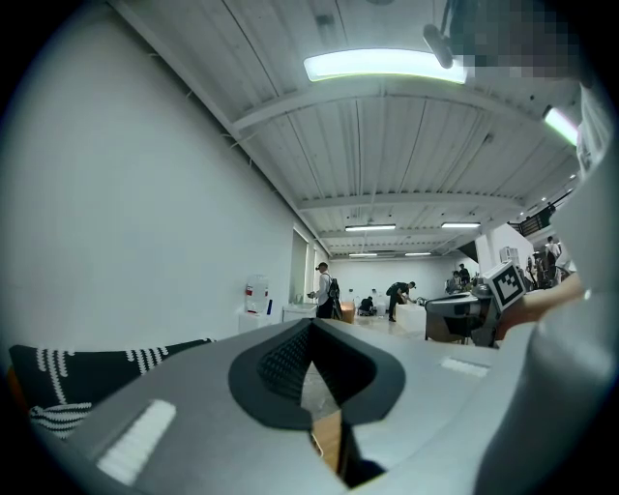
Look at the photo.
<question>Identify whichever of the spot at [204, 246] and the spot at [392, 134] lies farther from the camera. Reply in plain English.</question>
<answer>When the spot at [204, 246] and the spot at [392, 134] are compared by camera distance, the farther is the spot at [392, 134].</answer>
